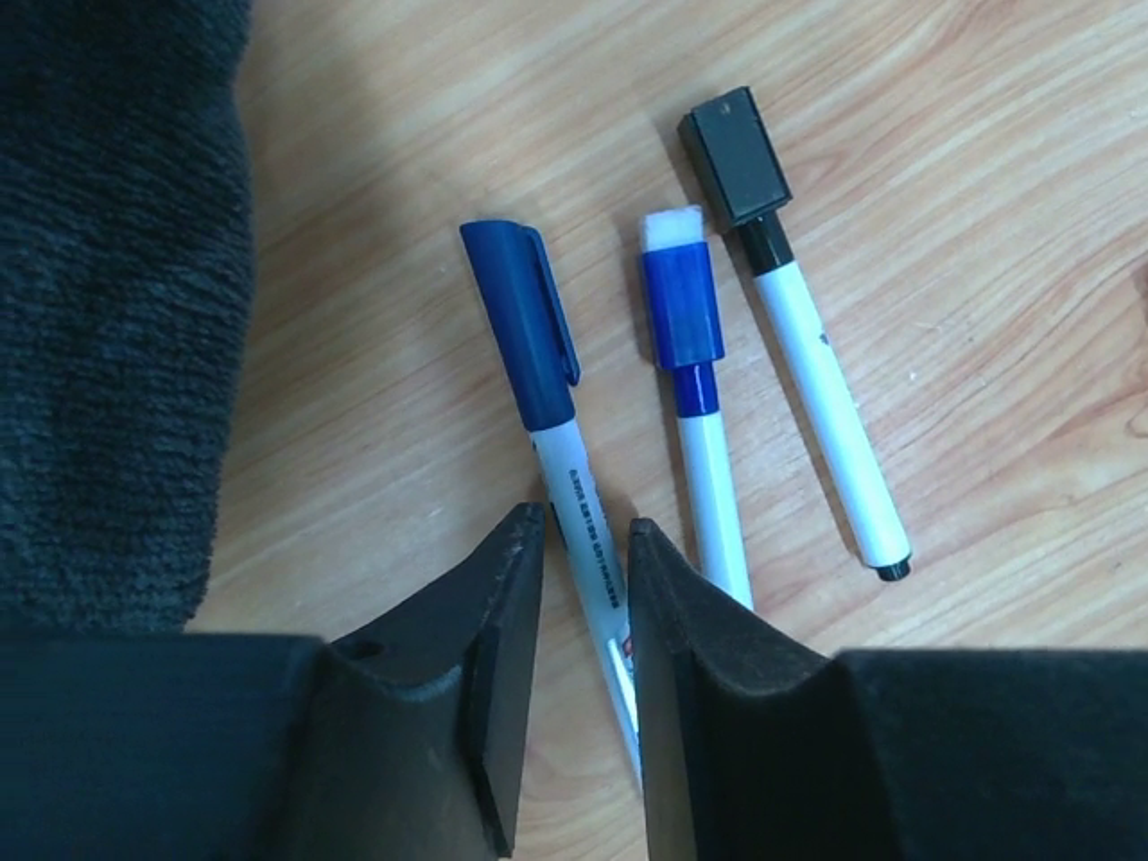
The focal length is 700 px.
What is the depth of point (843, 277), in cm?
14.6
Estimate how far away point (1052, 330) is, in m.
0.149
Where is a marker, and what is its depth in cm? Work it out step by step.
Position in the image: (723, 130)
Edges: (710, 100), (905, 575)
Size in the image = sqrt((905 - 710)**2 + (575 - 100)**2) = 513 px
True size ~ 10.3 cm
Depth = focal length * true size / size in the image = 700 * 10.3 / 513 = 14.1 cm
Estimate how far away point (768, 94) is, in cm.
14.0
